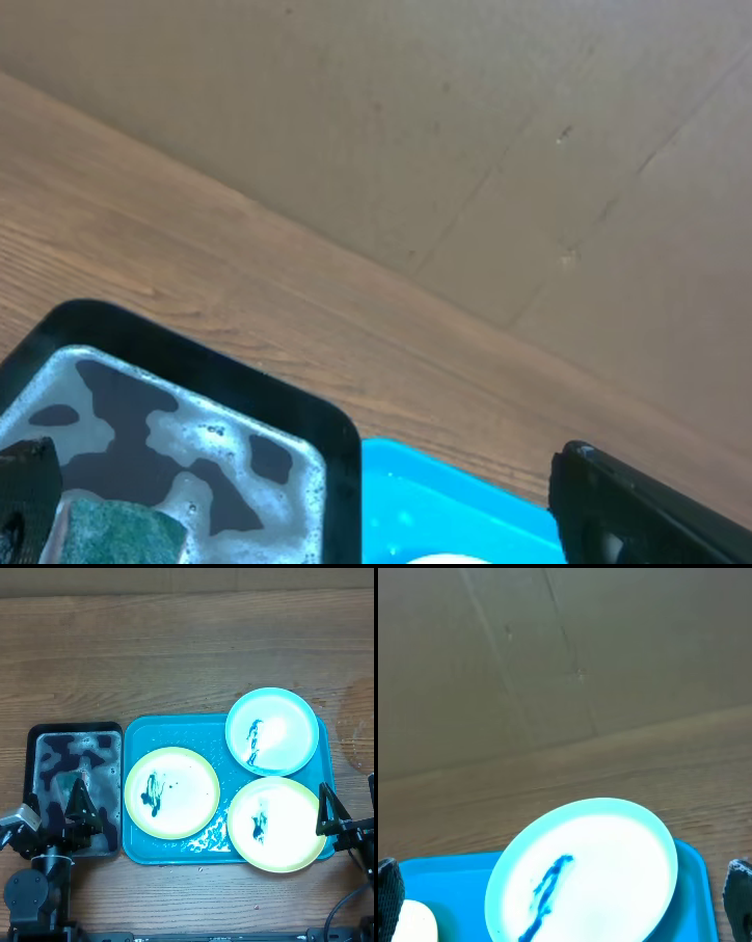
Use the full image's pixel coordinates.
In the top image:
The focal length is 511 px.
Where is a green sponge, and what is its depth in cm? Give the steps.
Pixel: (118, 530)
Opposite edges: (66, 531), (186, 531)
Size in pixels = 186 - 66 = 120 px
Actual size ≈ 4.7 cm
Depth = focal length × actual size / size in pixels = 511 × 4.7 / 120 = 20.0 cm
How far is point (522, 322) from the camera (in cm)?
66.5
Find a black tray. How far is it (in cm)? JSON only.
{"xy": [197, 369], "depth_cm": 30.1}
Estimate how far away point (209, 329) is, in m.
0.381
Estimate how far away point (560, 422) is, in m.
0.531
